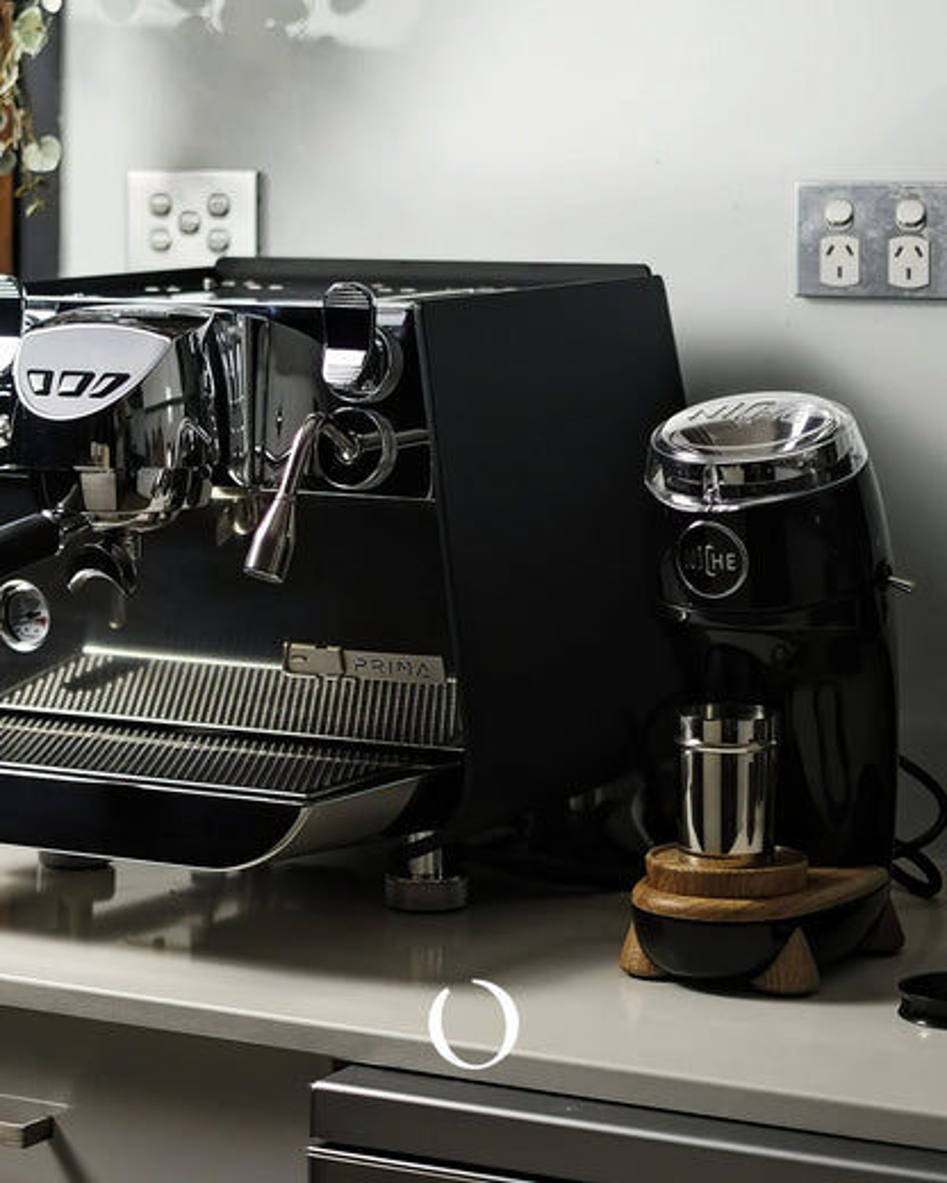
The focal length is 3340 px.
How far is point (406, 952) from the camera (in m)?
1.761
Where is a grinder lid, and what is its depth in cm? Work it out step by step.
Position in the image: (752, 451)
Edge pixels: (647, 467), (859, 435)
Apparent span = √((859 − 647)² + (467 − 435)²) = 214 px
Actual span ≈ 11.3 cm
Distance = focal length × actual span ÷ apparent span = 3340 × 11.3 ÷ 214 = 176.4 cm
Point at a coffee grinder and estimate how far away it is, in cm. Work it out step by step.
Position in the image: (772, 697)
Edge pixels: (772, 993), (777, 392)
Apparent span = √((777 − 772)² + (993 − 392)²) = 601 px
Actual span ≈ 31.5 cm
Distance = focal length × actual span ÷ apparent span = 3340 × 31.5 ÷ 601 = 175.1 cm
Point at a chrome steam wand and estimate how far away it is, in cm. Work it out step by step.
Position in the image: (283, 506)
Edge pixels: (256, 578), (328, 417)
Apparent span = √((328 − 256)² + (578 − 417)²) = 176 px
Actual span ≈ 9.2 cm
Distance = focal length × actual span ÷ apparent span = 3340 × 9.2 ÷ 176 = 174.6 cm
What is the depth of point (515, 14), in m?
2.107
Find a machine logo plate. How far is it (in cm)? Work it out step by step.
Position in the image: (363, 665)
Edge pixels: (283, 658), (445, 672)
Apparent span = √((445 − 283)² + (672 − 658)²) = 163 px
Actual span ≈ 9.1 cm
Distance = focal length × actual span ÷ apparent span = 3340 × 9.1 ÷ 163 = 186.5 cm
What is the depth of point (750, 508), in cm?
173.2
